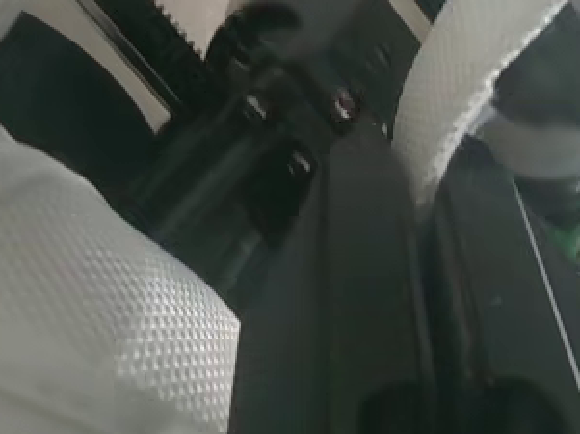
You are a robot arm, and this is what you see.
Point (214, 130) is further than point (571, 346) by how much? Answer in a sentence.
It's 8.6 cm deeper.
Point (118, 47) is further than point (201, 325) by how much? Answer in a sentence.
It's 6.7 cm deeper.
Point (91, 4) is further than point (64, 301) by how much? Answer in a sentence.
It's 7.6 cm deeper.
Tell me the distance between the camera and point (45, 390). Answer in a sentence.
Point (45, 390) sits about 8.3 cm away.
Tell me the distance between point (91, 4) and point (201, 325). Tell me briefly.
Looks like 9.2 cm.
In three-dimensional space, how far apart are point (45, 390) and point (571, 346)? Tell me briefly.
Just about 5.3 cm.
